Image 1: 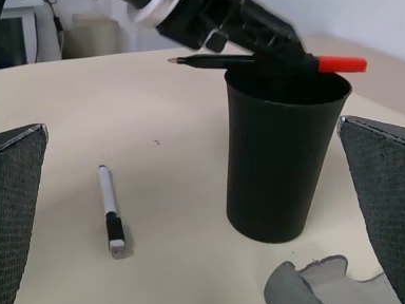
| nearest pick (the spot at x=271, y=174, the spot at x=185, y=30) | the spot at x=185, y=30 |
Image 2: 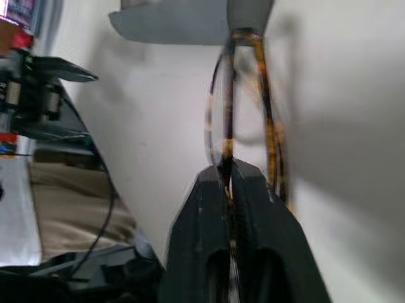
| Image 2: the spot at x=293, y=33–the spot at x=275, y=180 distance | 6.7 centimeters |
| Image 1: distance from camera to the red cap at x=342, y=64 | 28.3 centimeters |
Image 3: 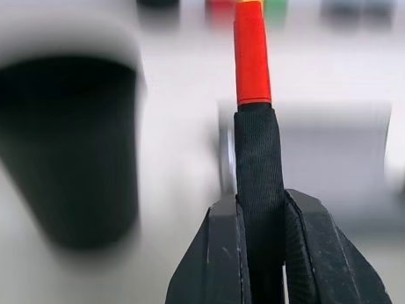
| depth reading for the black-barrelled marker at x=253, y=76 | 11.3 centimeters |
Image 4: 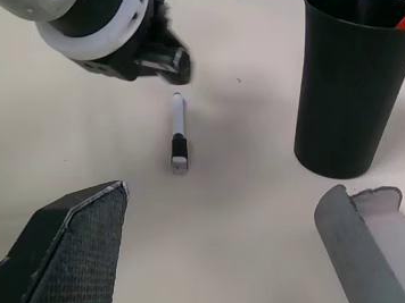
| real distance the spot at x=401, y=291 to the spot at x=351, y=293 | 3.7 centimeters |
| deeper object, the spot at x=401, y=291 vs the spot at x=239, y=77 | the spot at x=239, y=77 |
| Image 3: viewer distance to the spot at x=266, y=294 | 8.6 centimeters |
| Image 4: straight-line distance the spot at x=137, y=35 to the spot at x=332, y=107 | 12.3 centimeters |
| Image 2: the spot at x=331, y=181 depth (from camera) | 9.7 centimeters |
